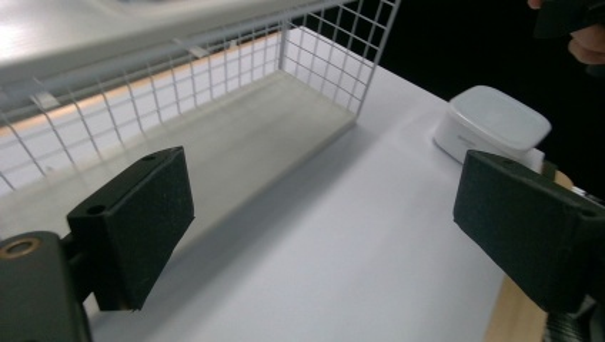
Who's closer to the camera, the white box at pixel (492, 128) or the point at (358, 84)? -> The white box at pixel (492, 128).
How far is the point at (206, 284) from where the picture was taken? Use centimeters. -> Approx. 26.9 cm.
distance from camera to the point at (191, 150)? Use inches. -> Approx. 13.8 in.
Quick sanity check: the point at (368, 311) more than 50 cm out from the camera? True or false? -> False.
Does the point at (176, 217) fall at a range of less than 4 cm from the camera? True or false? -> False.
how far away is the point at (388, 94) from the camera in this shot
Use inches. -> Approx. 20.6 in.
